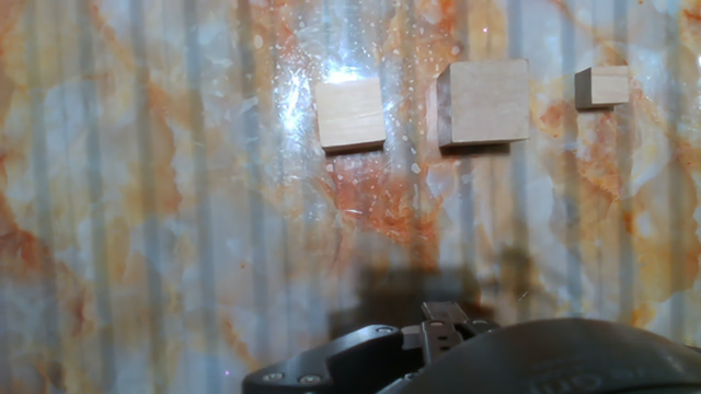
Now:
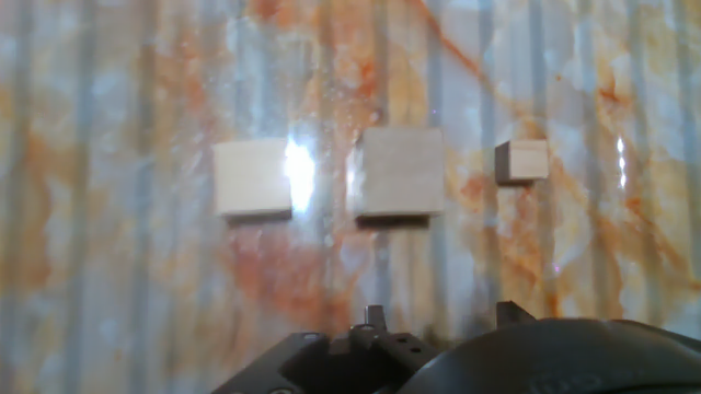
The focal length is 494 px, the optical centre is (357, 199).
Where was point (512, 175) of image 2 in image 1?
[593, 102]
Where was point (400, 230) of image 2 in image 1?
[482, 157]
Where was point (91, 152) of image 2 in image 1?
[204, 97]
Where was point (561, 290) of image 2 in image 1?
[636, 207]
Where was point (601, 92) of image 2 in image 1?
[686, 13]
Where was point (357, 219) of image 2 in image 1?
[441, 148]
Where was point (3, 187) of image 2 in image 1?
[135, 130]
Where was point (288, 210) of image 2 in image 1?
[381, 143]
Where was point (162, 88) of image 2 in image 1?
[258, 35]
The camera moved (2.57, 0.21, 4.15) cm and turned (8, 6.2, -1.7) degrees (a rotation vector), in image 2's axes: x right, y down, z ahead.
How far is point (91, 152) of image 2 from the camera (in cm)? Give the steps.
Same point in image 1: (204, 97)
Lens distortion: small
Without the rotation = (204, 97) rotated by (-8, -6.2, 1.7) degrees = (149, 159)
Parallax in x = 149 − 91 = 58 px
Pixels from centre = 149 − 357 = -208 px
Depth = (focal length × move right − pixels from centre × move ahead) ÷ parallax = (494 × 2.57 − (-208) × 4.15) ÷ 58 = (1269.58 − (-863.2)) ÷ 58 = 2132.78 ÷ 58 = 36.8 cm
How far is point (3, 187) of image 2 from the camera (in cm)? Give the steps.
Same point in image 1: (135, 130)
Lens distortion: small
Without the rotation = (135, 130) rotated by (-8, -6.2, 1.7) degrees = (71, 190)
Parallax in x = 71 − 3 = 68 px
Pixels from centre = 71 − 357 = -286 px
Depth = (focal length × move right − pixels from centre × move ahead) ÷ parallax = (494 × 2.57 − (-286) × 4.15) ÷ 68 = (1269.58 − (-1186.9)) ÷ 68 = 2456.48 ÷ 68 = 36.1 cm
